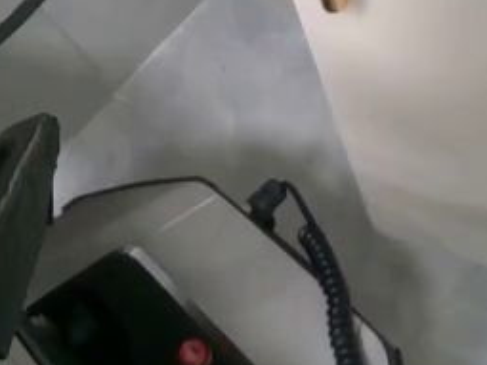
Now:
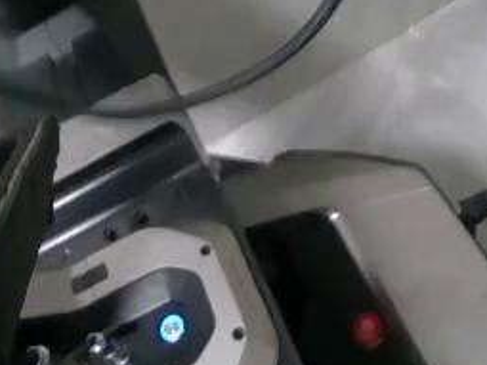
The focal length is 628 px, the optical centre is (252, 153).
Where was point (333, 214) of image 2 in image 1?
[132, 251]
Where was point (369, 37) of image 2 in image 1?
[130, 57]
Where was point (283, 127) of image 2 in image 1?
[74, 168]
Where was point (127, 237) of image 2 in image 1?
out of view
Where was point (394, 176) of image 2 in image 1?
[180, 195]
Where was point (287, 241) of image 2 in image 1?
[96, 289]
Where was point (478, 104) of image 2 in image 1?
[249, 95]
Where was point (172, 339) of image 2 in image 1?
out of view
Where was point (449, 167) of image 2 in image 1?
[239, 163]
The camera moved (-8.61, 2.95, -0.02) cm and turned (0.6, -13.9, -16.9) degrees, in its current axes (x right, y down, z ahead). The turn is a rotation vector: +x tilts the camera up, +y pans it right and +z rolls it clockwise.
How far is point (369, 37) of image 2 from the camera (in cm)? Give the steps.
Match in image 1: (130, 57)
Lens distortion: small
Without the rotation = (130, 57) rotated by (-0.6, 13.9, 16.9) degrees = (313, 56)
Parallax in x = 313 - 369 = -56 px
Pixels from centre = 313 - 252 = 61 px
Depth = (focal length × move right - pixels from centre × move ahead) / parallax = (628 × (-8.61) - 61 × (-0.02)) / (-56) = (-5407.08 - (-1.22)) / (-56) = -5405.86 / (-56) = 96.5 cm
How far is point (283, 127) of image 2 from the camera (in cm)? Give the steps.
Match in image 1: (74, 168)
Lens distortion: small
Without the rotation = (74, 168) rotated by (-0.6, 13.9, 16.9) degrees = (231, 145)
Parallax in x = 231 - 283 = -52 px
Pixels from centre = 231 - 252 = -21 px
Depth = (focal length × move right - pixels from centre × move ahead) / parallax = (628 × (-8.61) - (-21) × (-0.02)) / (-52) = (-5407.08 - 0.42) / (-52) = -5407.5 / (-52) = 104.0 cm
